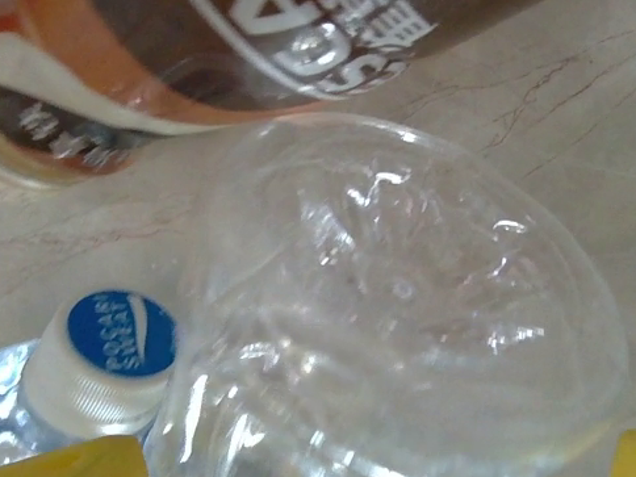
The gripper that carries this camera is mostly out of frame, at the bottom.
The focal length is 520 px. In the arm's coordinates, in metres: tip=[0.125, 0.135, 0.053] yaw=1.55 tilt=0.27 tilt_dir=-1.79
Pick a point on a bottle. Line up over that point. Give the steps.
Bottle: pixel (90, 381)
Where the gripper would land: (418, 339)
Gap right in the picture: about -0.061 m
Gap up in the picture: about 0.006 m, ignoring height (the point only appears below the landing spot because of the viewpoint)
Picture right, in the arm's axes = (cos(yaw), sin(yaw)) = (cos(1.55), sin(1.55)) = (0.021, 1.000)
Picture up, in the arm's axes = (-sin(yaw), cos(yaw)) = (-1.000, 0.021)
Move = gap right * picture right + gap up * picture up = -0.061 * (0.021, 1.000) + 0.006 * (-1.000, 0.021) = (-0.007, -0.061) m
Target = tip + move = (0.125, 0.135) + (-0.007, -0.061) = (0.118, 0.074) m
Length of the move = sqrt((-0.007)^2 + (-0.061)^2) = 0.061 m
Already lined up (within 0.02 m)? 0.061 >= 0.02, so no
